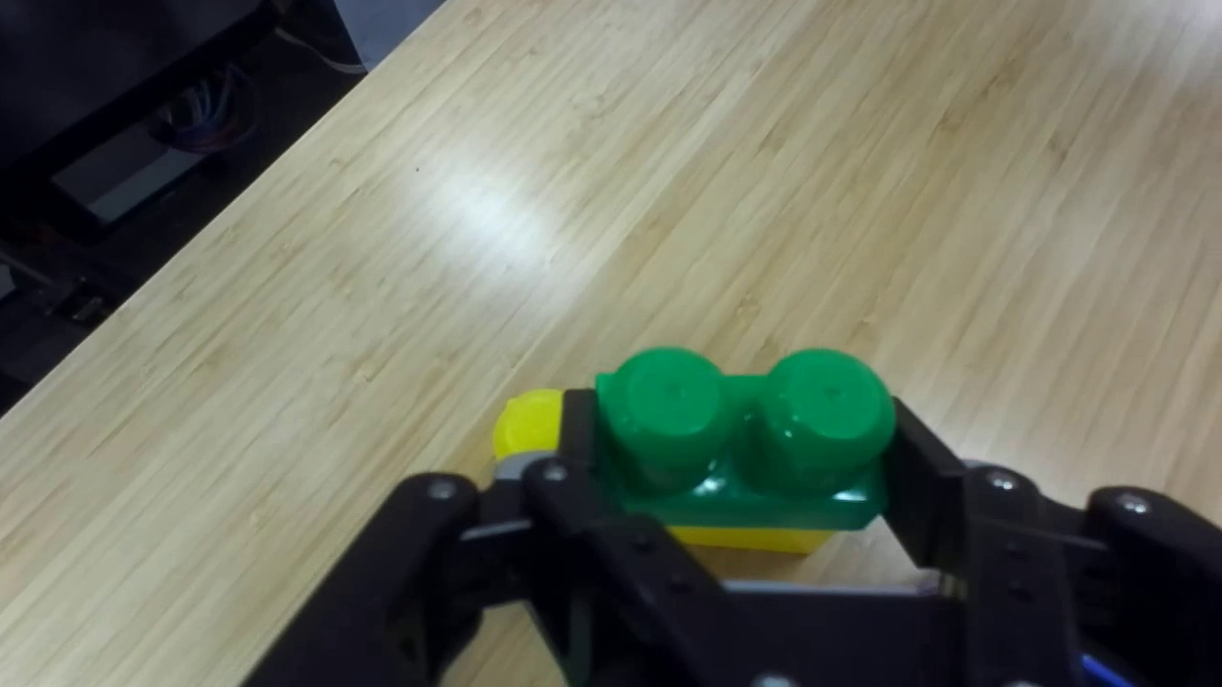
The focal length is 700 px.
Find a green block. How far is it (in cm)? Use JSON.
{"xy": [731, 449], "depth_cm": 14.7}
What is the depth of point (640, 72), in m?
0.31
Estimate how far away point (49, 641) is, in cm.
22.5
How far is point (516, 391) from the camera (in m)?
0.25
